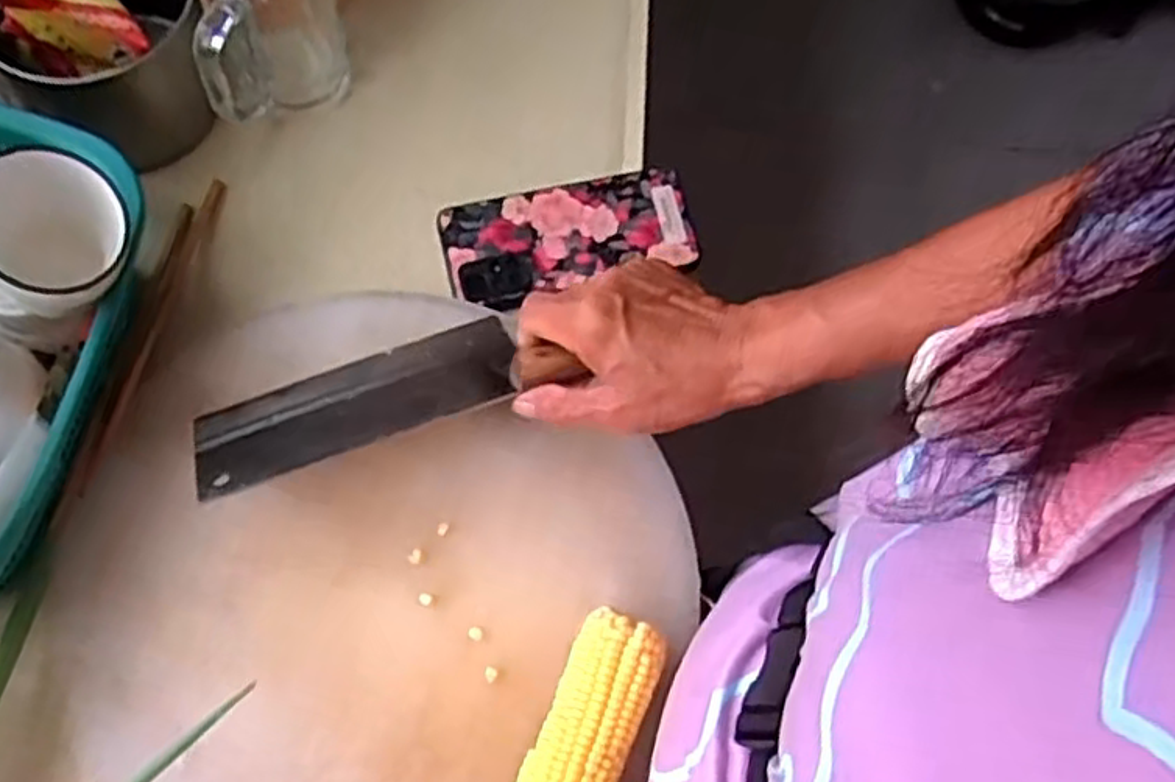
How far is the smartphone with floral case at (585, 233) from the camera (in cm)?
61.9
